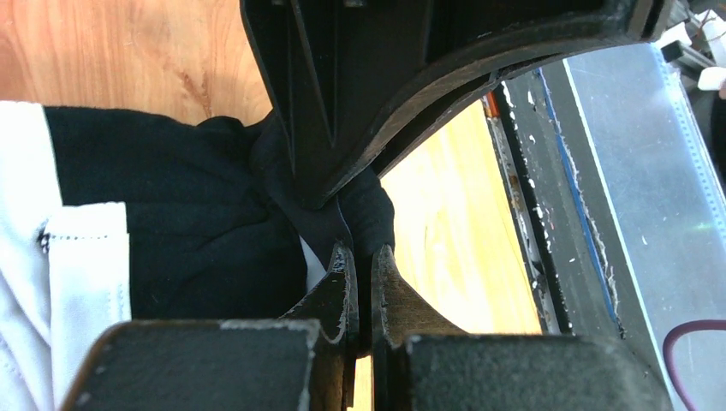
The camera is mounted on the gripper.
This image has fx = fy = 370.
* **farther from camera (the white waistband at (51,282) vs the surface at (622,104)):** the surface at (622,104)
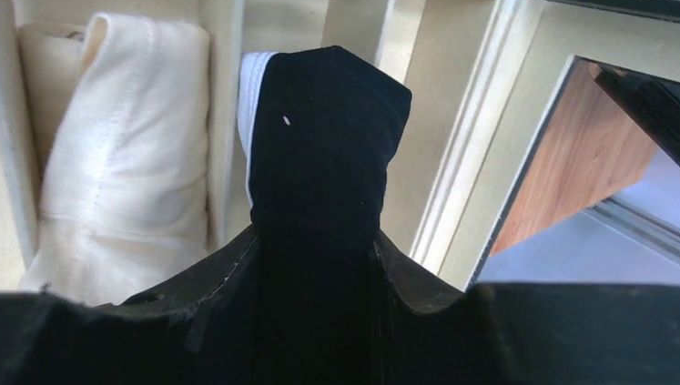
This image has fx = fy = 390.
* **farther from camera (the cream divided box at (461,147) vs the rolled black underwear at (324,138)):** the cream divided box
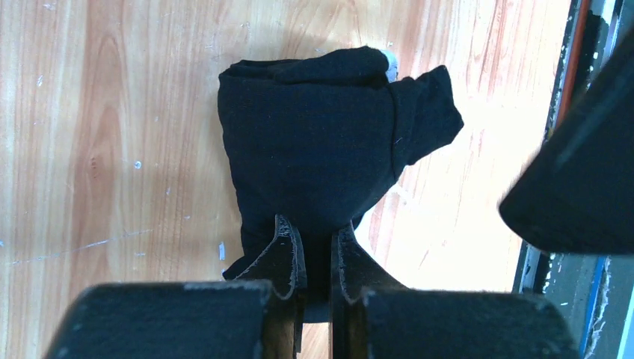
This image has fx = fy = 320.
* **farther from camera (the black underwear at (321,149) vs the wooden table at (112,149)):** the wooden table
